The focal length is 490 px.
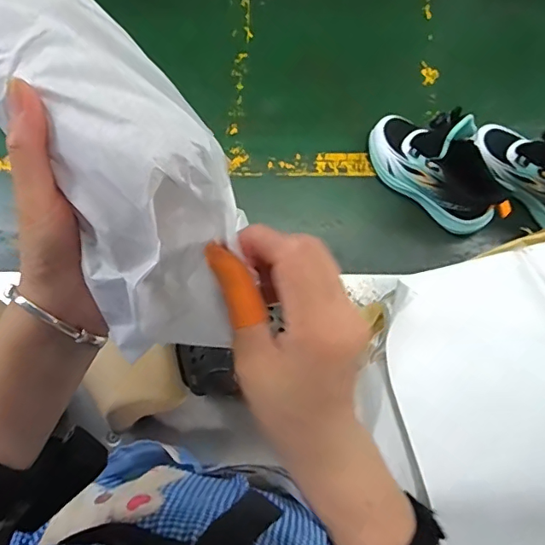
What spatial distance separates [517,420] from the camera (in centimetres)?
57.5

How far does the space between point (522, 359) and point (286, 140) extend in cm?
42.8

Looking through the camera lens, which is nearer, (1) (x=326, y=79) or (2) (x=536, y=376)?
(2) (x=536, y=376)

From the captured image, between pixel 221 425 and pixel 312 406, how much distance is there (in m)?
0.357

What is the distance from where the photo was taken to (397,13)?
0.810m

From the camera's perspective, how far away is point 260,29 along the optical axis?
31.40 inches

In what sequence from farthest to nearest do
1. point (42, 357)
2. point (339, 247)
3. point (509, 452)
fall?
point (339, 247) → point (509, 452) → point (42, 357)

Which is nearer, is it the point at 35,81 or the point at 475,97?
the point at 35,81

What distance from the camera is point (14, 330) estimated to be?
0.266 m

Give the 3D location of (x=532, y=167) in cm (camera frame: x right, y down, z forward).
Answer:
(33.5, -13.6, 65.4)

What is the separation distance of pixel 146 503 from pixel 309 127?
0.561 meters

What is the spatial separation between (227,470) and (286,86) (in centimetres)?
57.1

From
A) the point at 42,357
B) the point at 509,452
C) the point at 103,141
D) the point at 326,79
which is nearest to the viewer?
the point at 103,141

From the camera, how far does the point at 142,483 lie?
41.1 cm

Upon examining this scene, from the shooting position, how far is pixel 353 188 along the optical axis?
2.372ft

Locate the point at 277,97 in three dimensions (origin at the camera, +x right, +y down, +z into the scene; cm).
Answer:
(0.7, -27.0, 75.9)

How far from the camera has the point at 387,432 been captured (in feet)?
1.798

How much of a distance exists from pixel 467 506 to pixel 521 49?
2.252 ft

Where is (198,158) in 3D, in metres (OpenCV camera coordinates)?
(-0.033, -0.051, 0.218)

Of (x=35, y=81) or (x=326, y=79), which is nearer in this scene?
(x=35, y=81)

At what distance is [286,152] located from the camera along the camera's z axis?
73.0cm

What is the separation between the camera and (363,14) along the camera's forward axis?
0.816m
